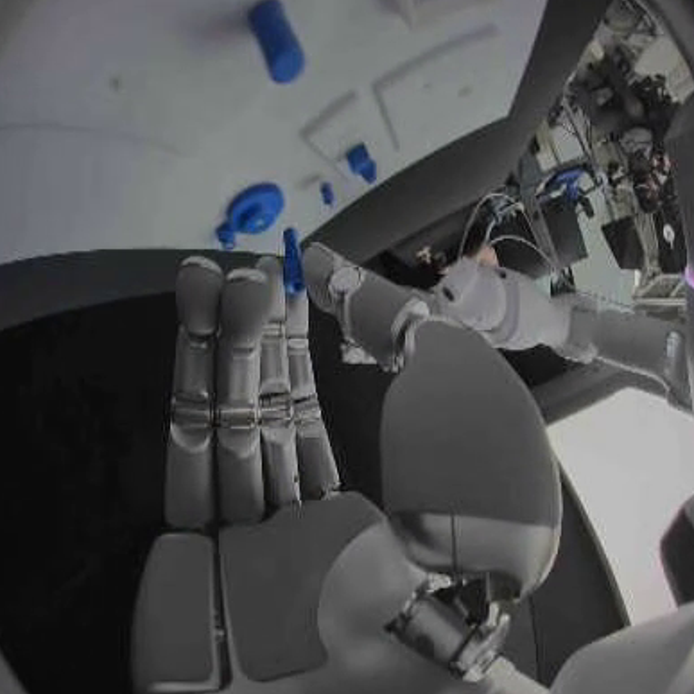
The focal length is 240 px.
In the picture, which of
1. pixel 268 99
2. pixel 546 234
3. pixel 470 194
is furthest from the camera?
pixel 546 234

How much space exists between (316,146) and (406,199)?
271 millimetres

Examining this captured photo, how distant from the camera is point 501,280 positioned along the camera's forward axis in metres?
0.326

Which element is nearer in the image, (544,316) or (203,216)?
(203,216)

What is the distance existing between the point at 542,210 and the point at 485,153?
3.545 ft

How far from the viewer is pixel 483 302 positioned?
0.988 feet

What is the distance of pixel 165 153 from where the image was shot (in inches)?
4.38

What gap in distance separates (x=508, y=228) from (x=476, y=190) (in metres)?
0.821

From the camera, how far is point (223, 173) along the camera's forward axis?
0.162 meters

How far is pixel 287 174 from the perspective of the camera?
20.9 centimetres

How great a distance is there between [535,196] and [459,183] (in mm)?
923

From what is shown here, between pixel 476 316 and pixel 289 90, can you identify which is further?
pixel 476 316

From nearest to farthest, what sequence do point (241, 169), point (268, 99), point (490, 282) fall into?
point (268, 99) → point (241, 169) → point (490, 282)

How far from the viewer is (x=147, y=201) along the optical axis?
0.135 m

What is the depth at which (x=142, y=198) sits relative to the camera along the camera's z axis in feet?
0.420

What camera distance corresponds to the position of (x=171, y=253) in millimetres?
211

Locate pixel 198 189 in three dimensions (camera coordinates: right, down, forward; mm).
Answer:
(-122, -105, 160)

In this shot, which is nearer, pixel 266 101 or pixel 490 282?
pixel 266 101

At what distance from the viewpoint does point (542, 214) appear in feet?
2.988

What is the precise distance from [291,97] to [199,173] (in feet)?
0.270

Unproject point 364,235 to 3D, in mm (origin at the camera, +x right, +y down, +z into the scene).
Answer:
(39, -192, 500)

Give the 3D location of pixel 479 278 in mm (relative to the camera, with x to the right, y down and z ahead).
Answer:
(186, -77, 305)

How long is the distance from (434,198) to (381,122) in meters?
0.315
